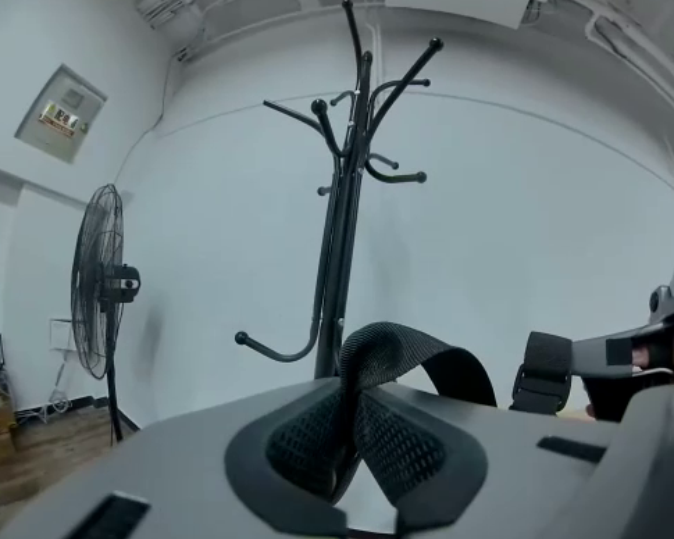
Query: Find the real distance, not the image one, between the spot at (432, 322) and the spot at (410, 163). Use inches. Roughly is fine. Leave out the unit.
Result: 26
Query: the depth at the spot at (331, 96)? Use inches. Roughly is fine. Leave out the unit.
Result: 39
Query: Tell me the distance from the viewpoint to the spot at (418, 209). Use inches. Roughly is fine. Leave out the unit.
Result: 31
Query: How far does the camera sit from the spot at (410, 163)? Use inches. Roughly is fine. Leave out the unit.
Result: 33
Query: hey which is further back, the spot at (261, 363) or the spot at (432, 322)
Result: spot at (261, 363)
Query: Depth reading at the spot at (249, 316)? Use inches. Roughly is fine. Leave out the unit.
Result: 34
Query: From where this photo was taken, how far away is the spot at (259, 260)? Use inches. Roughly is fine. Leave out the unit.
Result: 35
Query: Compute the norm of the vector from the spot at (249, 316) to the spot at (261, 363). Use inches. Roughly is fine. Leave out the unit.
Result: 8
